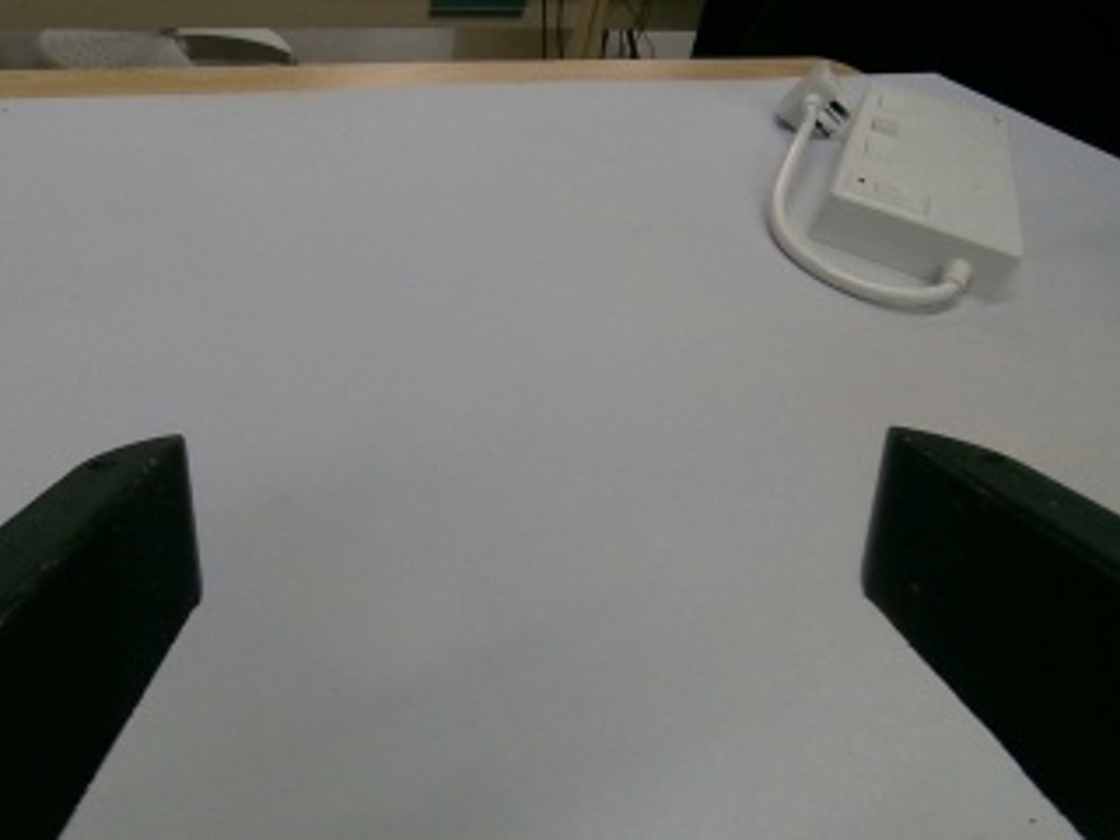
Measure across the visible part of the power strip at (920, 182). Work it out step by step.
Real size ~ 8.3 cm
Opposite edges: (846, 157), (1018, 217)
Apparent size = sqrt((1018 - 846)**2 + (217 - 157)**2) = 182 px
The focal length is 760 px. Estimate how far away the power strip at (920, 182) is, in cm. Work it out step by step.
Depth = focal length * real size / apparent size = 760 * 8.3 / 182 = 34.7 cm
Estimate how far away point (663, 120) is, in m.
0.449
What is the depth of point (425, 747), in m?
0.165
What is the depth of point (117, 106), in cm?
36.8
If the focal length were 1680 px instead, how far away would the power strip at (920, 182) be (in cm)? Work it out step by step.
Depth = focal length * real size / apparent size = 1680 * 8.3 / 182 = 76.6 cm
